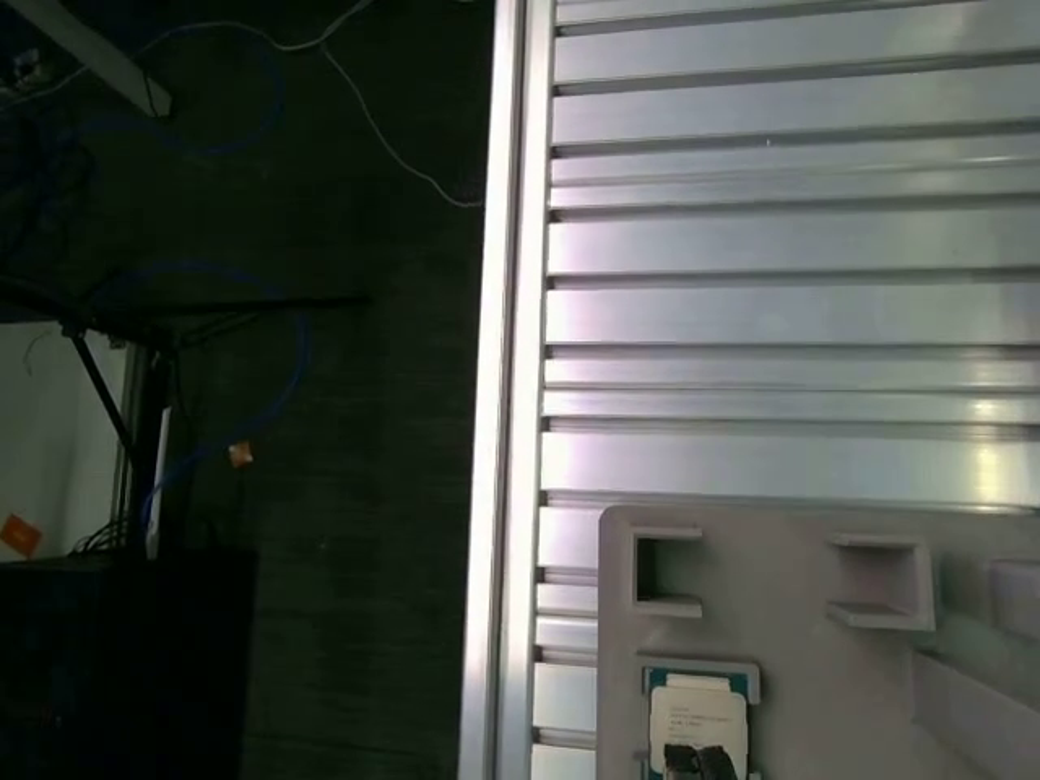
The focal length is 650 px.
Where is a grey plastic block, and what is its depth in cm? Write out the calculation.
Position in the image: (886, 593)
Opposite edges: (881, 627), (883, 535)
Size in pixels = sqrt((883 - 881)**2 + (627 - 535)**2) = 92 px
True size ~ 4.0 cm
Depth = focal length * true size / size in pixels = 650 * 4.0 / 92 = 28.3 cm
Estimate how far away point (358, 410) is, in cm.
121.3
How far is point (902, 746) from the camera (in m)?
0.303
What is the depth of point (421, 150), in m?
1.257
